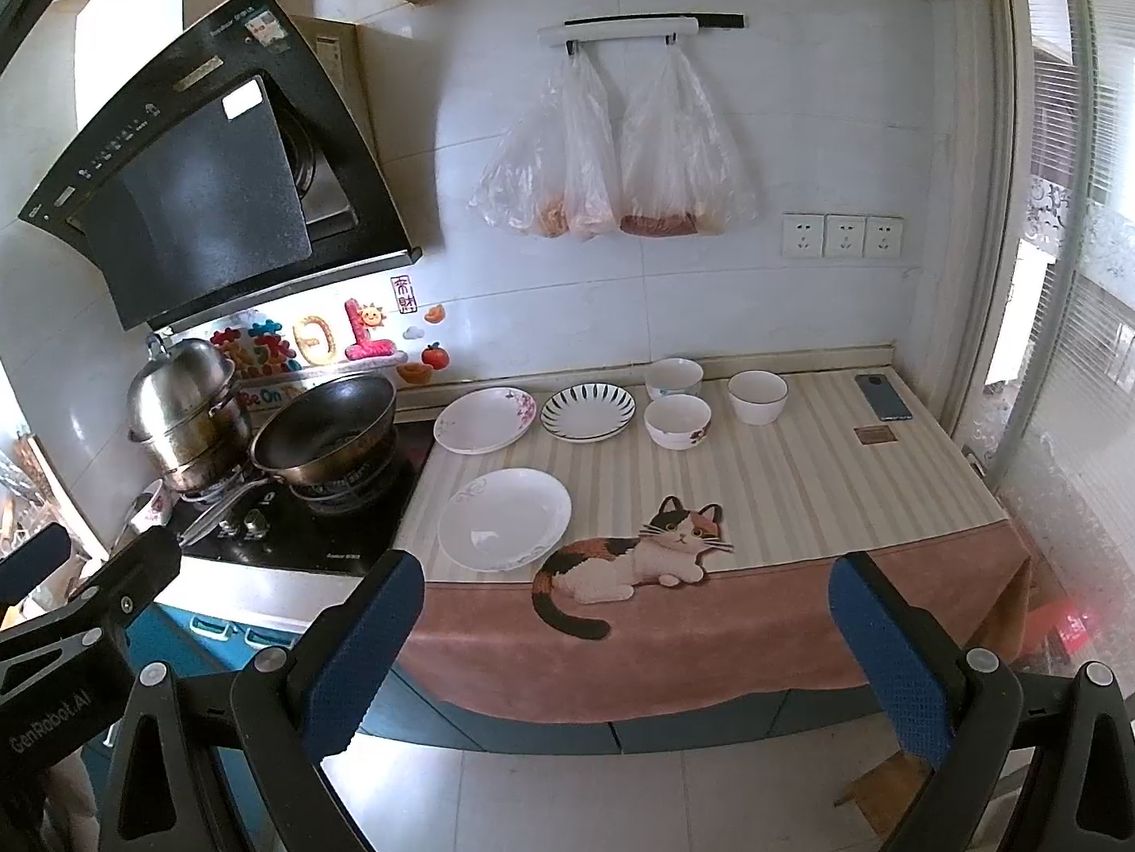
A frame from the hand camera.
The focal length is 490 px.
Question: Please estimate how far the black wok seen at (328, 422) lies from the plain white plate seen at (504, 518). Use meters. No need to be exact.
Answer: Best guess: 0.43 m.

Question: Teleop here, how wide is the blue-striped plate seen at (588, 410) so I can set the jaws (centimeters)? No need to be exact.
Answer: The blue-striped plate seen at (588, 410): about 19 cm.

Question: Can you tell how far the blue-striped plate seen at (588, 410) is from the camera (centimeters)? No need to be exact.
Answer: 94 cm.

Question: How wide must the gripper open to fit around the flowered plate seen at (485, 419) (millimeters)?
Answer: I'd put it at 215 mm.

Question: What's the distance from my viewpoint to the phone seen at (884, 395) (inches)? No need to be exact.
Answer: It's 36 in away.

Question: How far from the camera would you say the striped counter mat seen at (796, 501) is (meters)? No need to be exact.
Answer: 0.71 m from the camera.

